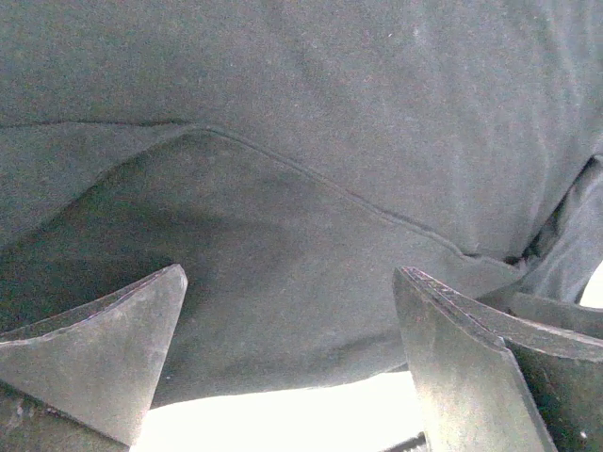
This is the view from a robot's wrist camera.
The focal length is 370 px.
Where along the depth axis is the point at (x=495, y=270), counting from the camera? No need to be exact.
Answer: Looks like 0.30 meters.
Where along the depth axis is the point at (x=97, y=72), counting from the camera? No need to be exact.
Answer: Looks like 0.11 meters.
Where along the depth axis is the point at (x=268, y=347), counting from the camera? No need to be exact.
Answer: Looks like 0.19 meters.
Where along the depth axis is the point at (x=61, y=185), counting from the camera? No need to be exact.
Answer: Looks like 0.11 meters.
